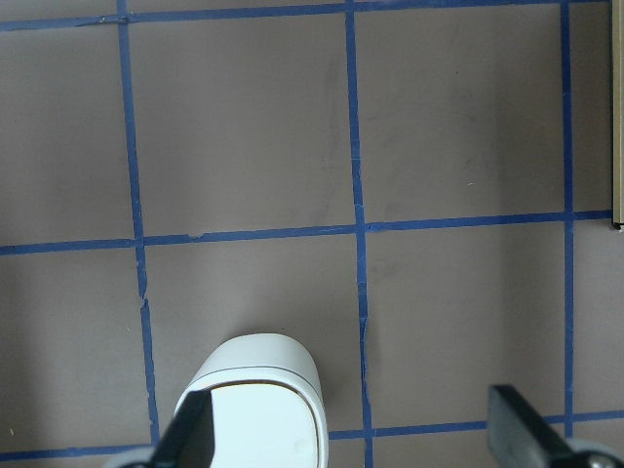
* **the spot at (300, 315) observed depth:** 51 centimeters
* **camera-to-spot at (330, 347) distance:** 51 centimeters
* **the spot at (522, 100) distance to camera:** 49 centimeters
